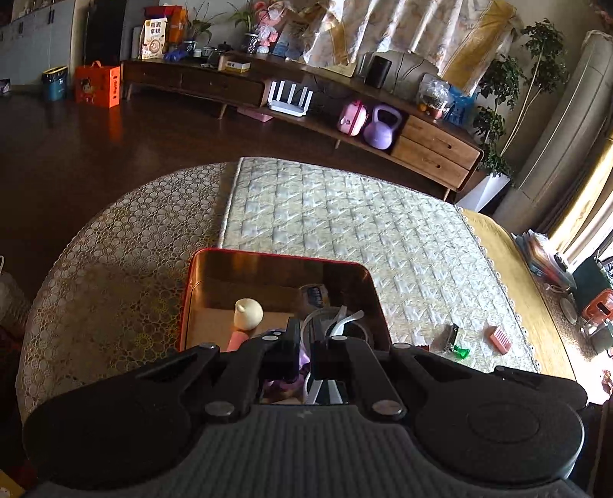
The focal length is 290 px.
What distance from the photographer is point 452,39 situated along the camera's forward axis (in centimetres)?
115.5

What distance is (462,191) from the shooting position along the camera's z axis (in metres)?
1.593

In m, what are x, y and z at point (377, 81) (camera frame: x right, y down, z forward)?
(0.460, -1.085, 1.510)

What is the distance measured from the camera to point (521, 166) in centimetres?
146.0

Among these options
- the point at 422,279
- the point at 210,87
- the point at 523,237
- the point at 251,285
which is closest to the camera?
the point at 251,285

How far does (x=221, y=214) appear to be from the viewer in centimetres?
39.2

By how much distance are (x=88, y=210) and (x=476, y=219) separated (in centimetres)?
135.4

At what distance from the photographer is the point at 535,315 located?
446mm

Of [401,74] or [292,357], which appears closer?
[292,357]

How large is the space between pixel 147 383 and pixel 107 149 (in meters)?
1.656

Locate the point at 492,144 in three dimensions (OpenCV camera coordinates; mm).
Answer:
(1208, -705, 1437)

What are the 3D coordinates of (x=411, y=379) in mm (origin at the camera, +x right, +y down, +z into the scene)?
(32, 36, 75)

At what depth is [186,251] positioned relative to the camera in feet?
1.090

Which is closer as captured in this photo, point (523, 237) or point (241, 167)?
point (241, 167)

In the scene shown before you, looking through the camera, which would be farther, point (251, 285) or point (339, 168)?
point (339, 168)

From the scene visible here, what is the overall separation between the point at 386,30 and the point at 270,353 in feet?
5.903

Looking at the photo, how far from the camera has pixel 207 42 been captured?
1544 millimetres

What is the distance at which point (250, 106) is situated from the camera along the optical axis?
1.560 m

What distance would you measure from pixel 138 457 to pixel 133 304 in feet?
0.885

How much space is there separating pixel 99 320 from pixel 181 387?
25.0 centimetres

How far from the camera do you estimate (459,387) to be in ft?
0.205

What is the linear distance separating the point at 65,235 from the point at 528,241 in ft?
5.056

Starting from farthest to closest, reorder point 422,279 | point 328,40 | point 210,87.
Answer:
point 210,87
point 328,40
point 422,279
